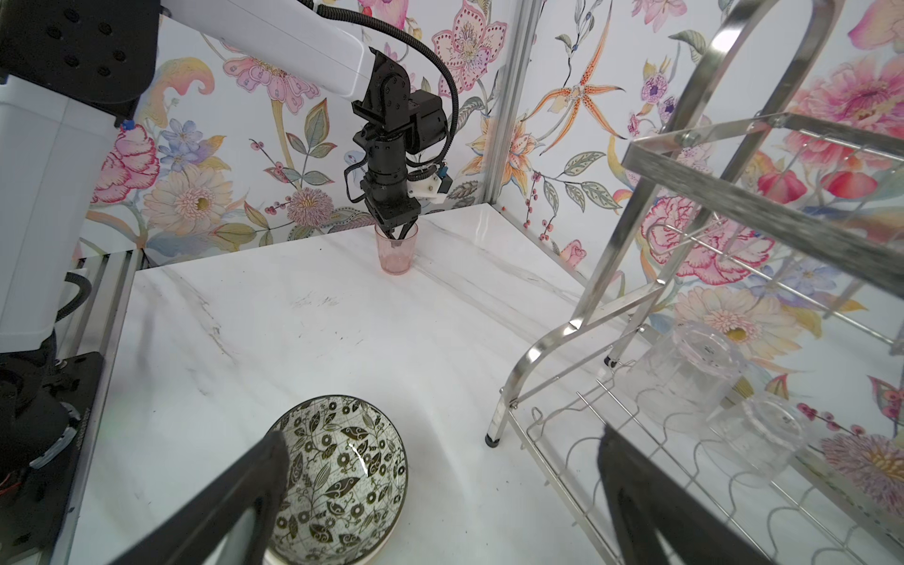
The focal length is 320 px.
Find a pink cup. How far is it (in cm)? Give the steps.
Pixel: (397, 249)
Edges: (377, 250), (415, 250)
Size in the image = 415 - 377 = 38 px
Physical size ≈ 6.7 cm
Distance from the camera = focal length × physical size / size in the image = 320 × 6.7 / 38 = 56.4 cm
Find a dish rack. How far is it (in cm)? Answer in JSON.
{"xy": [724, 193], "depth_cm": 13.4}
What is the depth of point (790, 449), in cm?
28.7
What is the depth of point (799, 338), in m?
0.41
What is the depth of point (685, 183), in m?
0.14
